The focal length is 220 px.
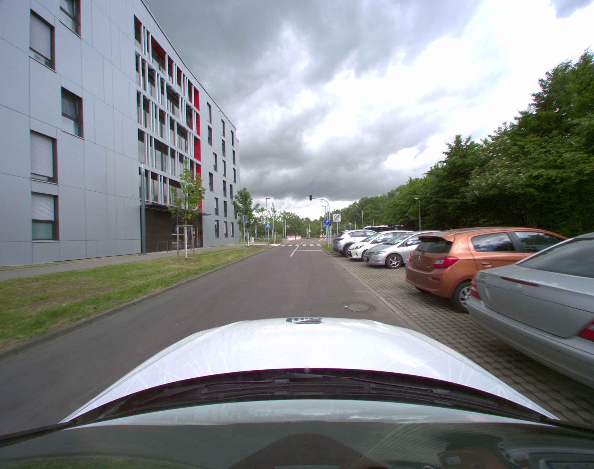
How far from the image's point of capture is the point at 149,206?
16.5 meters

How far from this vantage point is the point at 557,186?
30.5 ft

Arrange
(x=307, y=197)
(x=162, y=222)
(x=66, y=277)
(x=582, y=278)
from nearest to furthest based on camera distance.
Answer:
1. (x=582, y=278)
2. (x=66, y=277)
3. (x=162, y=222)
4. (x=307, y=197)

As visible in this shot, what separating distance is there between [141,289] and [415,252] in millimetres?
6859

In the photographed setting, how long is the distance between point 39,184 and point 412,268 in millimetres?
15947

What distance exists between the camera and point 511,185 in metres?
10.1

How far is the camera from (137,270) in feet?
27.0

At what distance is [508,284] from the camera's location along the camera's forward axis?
2.27m

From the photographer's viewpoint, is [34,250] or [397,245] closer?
[397,245]

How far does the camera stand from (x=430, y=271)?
4.20 m

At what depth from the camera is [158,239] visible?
18.0m

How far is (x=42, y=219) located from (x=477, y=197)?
2244cm

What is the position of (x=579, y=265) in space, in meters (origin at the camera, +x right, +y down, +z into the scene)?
(2.75, 0.32, 2.20)

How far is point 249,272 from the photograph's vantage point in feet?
30.2

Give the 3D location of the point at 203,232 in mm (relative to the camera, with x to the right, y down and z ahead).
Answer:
(-10881, -35, 24695)

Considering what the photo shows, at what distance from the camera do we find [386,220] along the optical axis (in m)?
24.9

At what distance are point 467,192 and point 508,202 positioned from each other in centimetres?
200

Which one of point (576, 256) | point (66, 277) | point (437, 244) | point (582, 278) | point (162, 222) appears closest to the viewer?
point (582, 278)

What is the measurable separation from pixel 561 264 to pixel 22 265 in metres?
15.8

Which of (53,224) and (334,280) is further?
(53,224)

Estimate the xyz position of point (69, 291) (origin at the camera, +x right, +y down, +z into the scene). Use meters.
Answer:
(-5.40, 1.35, 5.18)

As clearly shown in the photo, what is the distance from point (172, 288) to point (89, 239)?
403 inches

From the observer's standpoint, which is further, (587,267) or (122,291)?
(122,291)
